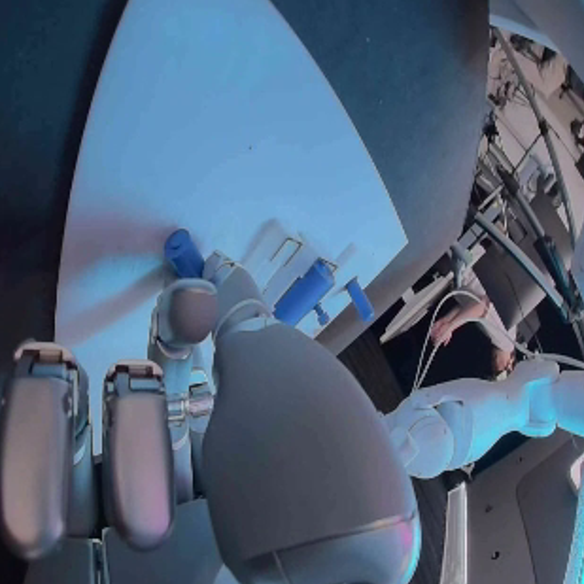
Question: Tell me the distance from the viewpoint to the spot at pixel (152, 186). (Unit: millimeters) Leave out the unit.
Answer: 90

Question: Which is further off, the spot at pixel (50, 167) or the spot at pixel (99, 365)?
Answer: spot at pixel (99, 365)

Question: Please give distance of the spot at pixel (99, 365) from the spot at pixel (333, 84). (Unit: millimeters) Leave out the unit.
Answer: 198

Question: camera to the spot at pixel (70, 288) distance pls
(Unit: millimeters) Leave out the unit.
Answer: 88

Question: Please estimate how far the spot at pixel (152, 186) lies from the spot at pixel (70, 288). (Unit: millimeters) Leave out the unit.
Answer: 56

Question: Camera-to-spot at pixel (388, 169) range in millimeters? Leave out the unit.
Answer: 202

Question: what depth is the spot at pixel (333, 84) at
(Unit: millimeters) Leave out the unit.
Answer: 115

Question: If I'm looking through this camera, how far away is the spot at pixel (303, 97) in millimeters? Leave out the unit.
Answer: 110

